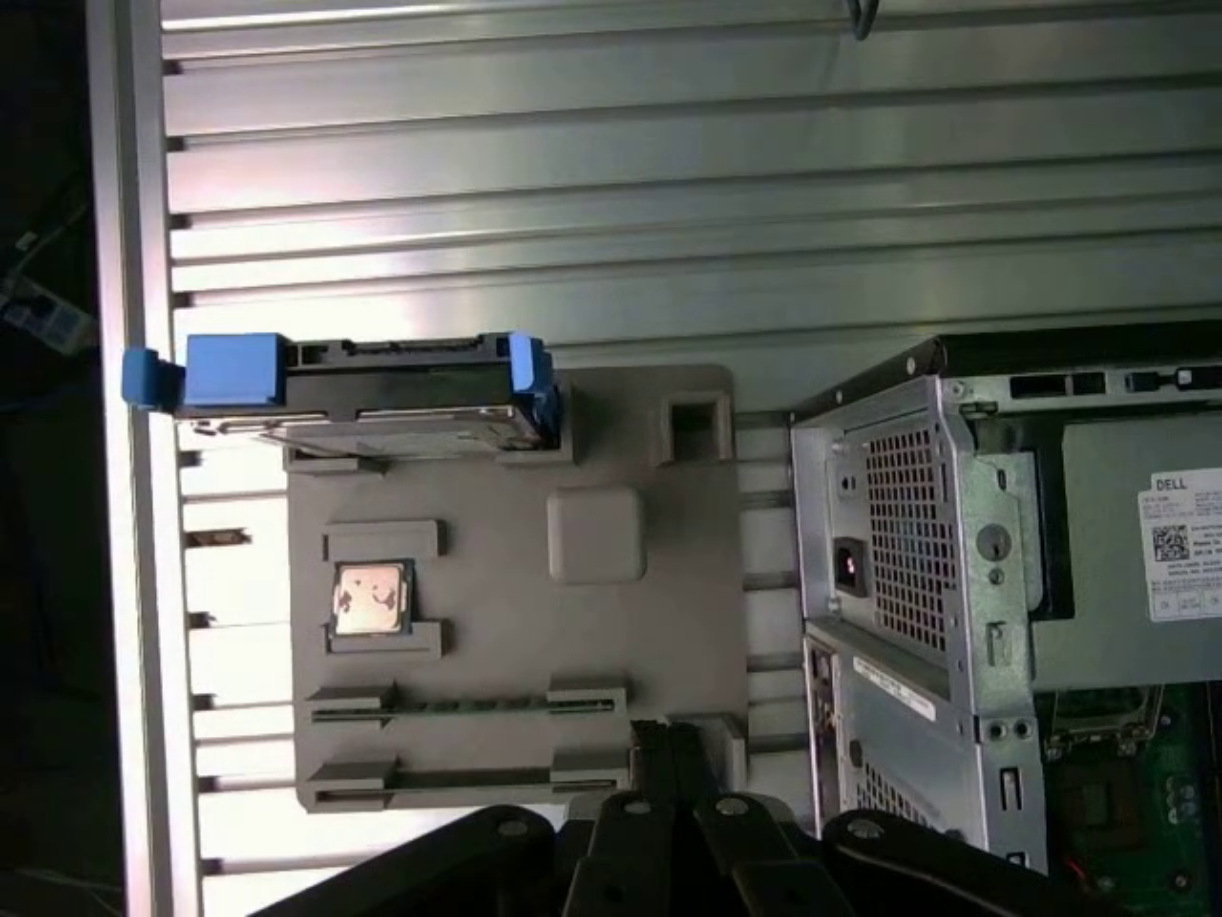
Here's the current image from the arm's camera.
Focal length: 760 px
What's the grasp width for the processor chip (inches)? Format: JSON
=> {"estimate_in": 1.3}
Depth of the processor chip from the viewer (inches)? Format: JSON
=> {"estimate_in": 14.0}
